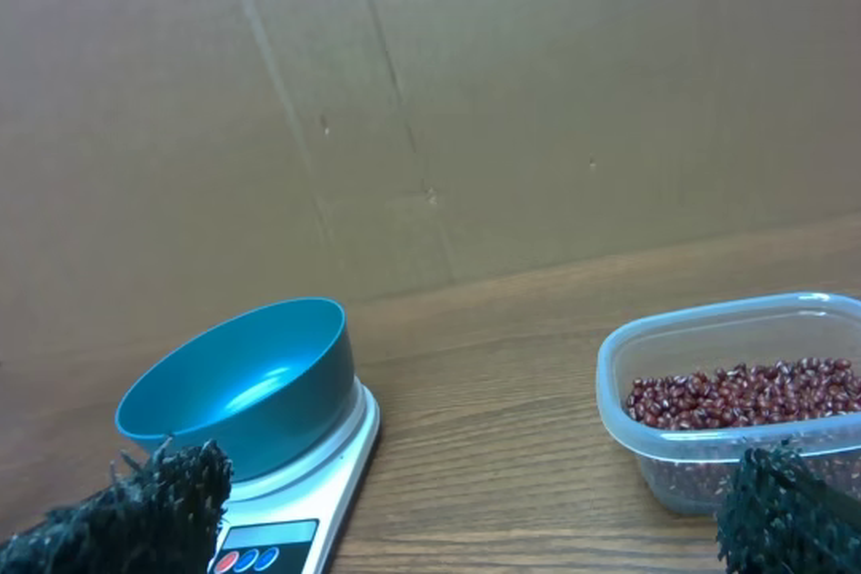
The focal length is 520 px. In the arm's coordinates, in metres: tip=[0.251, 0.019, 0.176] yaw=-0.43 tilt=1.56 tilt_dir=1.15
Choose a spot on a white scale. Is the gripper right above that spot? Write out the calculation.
White scale: at (287, 507)
Where the gripper would land: below the image
Gap right in the image ≈ -0.178 m
Gap up in the image ≈ 0.172 m
Image right, in the arm's axes = (cos(yaw), sin(yaw)) = (cos(-0.43), sin(-0.43)) = (0.909, -0.417)
Image up, in the arm's axes = (-sin(yaw), cos(yaw)) = (0.417, 0.909)
Move = gap right · image right + gap up · image up = -0.178 · (0.909, -0.417) + 0.172 · (0.417, 0.909) = (-0.090, 0.231) m
Target = tip + move = (0.251, 0.019) + (-0.090, 0.231) = (0.161, 0.250) m
Distance to move = √((-0.090)² + 0.231²) = 0.248 m
Lined up (within 0.02 m)? 0.248 ≥ 0.02, so no
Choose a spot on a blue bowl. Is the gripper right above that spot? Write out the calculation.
Blue bowl: at (195, 401)
Where the gripper would land: below the image
Gap right in the image ≈ -0.278 m
Gap up in the image ≈ 0.266 m
Image right, in the arm's axes = (cos(yaw), sin(yaw)) = (cos(-0.43), sin(-0.43)) = (0.909, -0.417)
Image up, in the arm's axes = (-sin(yaw), cos(yaw)) = (0.417, 0.909)
Move = gap right · image right + gap up · image up = -0.278 · (0.909, -0.417) + 0.266 · (0.417, 0.909) = (-0.142, 0.358) m
Target = tip + move = (0.251, 0.019) + (-0.142, 0.358) = (0.109, 0.377) m
Distance to move = √((-0.142)² + 0.358²) = 0.385 m
Lined up (within 0.02 m)? 0.385 ≥ 0.02, so no
